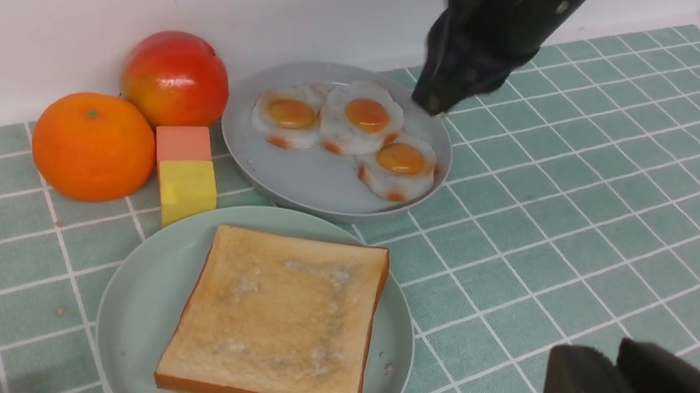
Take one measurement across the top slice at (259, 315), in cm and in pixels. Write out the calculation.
Real span ≈ 10.4 cm
Opposite edges: (188, 302), (370, 336)
Span in the image = √((370 − 188)² + (336 − 302)²) = 185 px
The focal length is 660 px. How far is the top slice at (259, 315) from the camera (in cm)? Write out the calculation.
Distance = focal length × real span / span in the image = 660 × 10.4 / 185 = 37.1 cm
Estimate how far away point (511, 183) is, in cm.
54.1
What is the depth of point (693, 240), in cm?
53.4
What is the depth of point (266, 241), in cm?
40.9
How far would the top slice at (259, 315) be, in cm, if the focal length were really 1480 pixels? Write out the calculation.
Distance = focal length × real span / span in the image = 1480 × 10.4 / 185 = 83.2 cm
